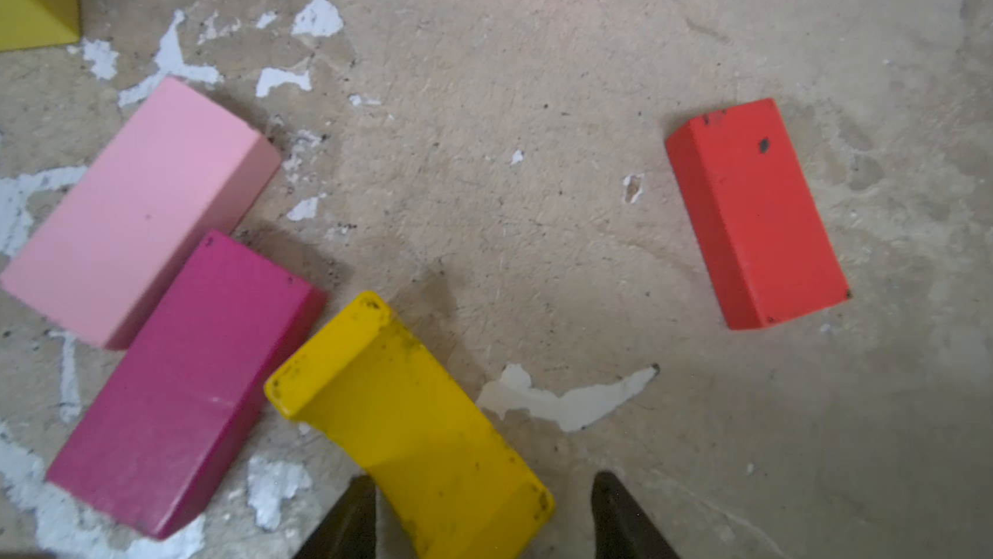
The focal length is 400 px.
If someone behind the camera can't find the pink block at (178, 175), should I say check to the right or left of the yellow block at (365, 385)?
Answer:
Left.
If the arm must grab whichever item is horizontally nearer the left edge of the image, which does it take, the yellow block at (365, 385) or the pink block at (178, 175)?
Answer:
The pink block.
